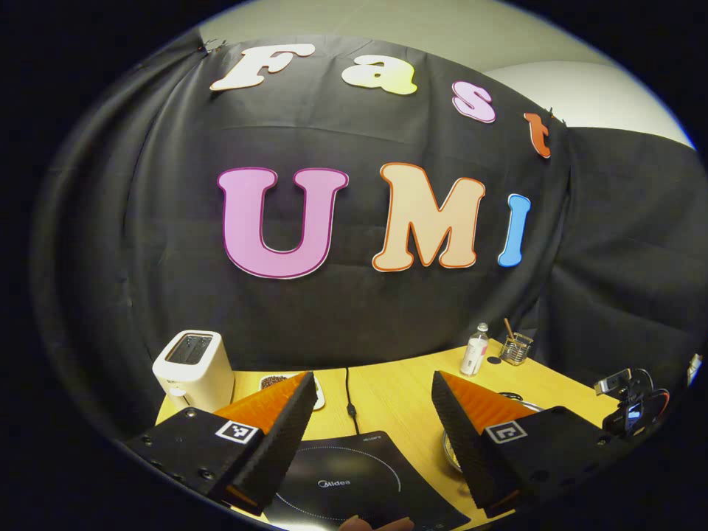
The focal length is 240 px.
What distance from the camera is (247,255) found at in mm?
517

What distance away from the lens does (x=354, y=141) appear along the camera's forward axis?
492mm

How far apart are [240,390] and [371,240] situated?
21.36 inches

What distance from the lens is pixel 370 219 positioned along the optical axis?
1.785 ft

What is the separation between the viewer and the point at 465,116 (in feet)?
1.725

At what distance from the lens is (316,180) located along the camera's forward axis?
0.492 metres

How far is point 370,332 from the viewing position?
0.634 metres

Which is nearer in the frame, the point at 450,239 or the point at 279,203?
the point at 279,203

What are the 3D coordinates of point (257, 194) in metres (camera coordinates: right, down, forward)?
(-0.225, -0.184, 0.486)

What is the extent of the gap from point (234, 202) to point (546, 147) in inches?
45.06

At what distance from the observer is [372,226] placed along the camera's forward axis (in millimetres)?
549

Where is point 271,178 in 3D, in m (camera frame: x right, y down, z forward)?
(-0.193, -0.224, 0.483)

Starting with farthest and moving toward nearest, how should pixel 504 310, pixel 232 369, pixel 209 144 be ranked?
pixel 504 310 → pixel 232 369 → pixel 209 144

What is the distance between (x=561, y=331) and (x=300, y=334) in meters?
1.063

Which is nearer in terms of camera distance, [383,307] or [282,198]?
[282,198]

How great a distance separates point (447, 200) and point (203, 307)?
2.342ft

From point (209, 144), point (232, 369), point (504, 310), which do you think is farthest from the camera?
point (504, 310)

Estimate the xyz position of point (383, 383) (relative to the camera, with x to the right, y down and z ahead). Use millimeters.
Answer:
(70, 353, 543)

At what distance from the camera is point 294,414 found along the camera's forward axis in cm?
9.4

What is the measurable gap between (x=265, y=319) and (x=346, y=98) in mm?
685

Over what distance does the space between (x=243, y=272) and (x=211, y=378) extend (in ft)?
0.951

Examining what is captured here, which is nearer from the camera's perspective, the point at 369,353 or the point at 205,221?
the point at 205,221

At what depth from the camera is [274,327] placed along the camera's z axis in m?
0.572
